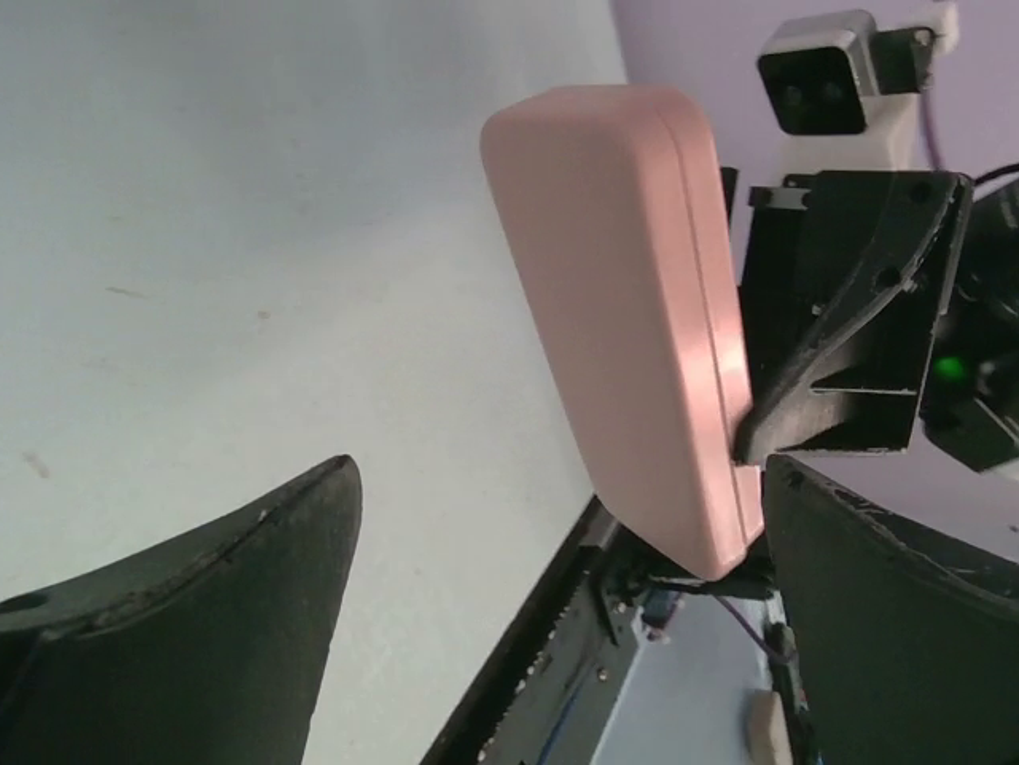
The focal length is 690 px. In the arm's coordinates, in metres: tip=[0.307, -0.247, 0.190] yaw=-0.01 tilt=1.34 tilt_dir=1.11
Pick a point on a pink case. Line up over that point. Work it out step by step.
Pink case: pixel (599, 150)
Spot straight below the gripper: (97, 486)
Error right in the picture ~ 0.006 m
Error up in the picture ~ 0.076 m
Picture right, in the arm's axes = (cos(yaw), sin(yaw)) = (cos(-0.01), sin(-0.01)) = (1.000, -0.010)
Picture up, in the arm's axes = (-sin(yaw), cos(yaw)) = (0.010, 1.000)
Move = error right * picture right + error up * picture up = 0.006 * (1.000, -0.010) + 0.076 * (0.010, 1.000) = (0.007, 0.076) m
Goal = tip + move = (0.307, -0.247) + (0.007, 0.076) = (0.314, -0.171) m
Distance to move = sqrt(0.007**2 + 0.076**2) = 0.076 m
Already lined up (within 0.02 m)? 0.076 >= 0.02, so no
